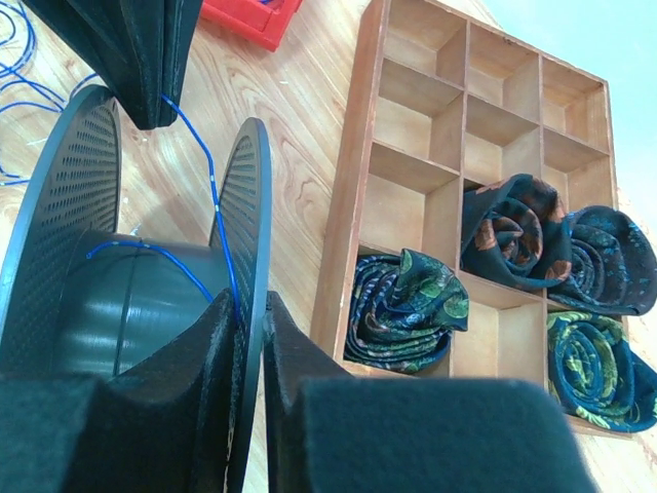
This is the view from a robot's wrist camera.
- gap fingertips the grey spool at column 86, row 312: 66 mm.
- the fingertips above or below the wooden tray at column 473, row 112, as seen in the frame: Below.
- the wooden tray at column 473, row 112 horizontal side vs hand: Right.
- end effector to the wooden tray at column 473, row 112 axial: 274 mm.
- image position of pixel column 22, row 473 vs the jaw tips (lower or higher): Lower.
